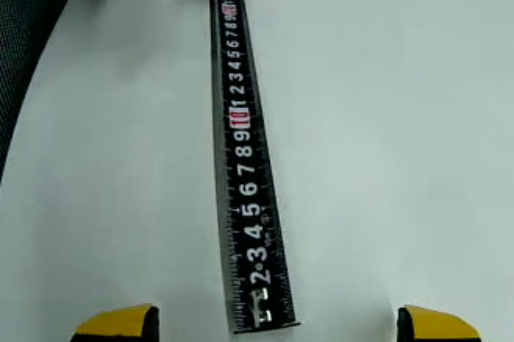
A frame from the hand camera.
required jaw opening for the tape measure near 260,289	2.5 centimetres.
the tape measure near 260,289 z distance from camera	12.5 centimetres.
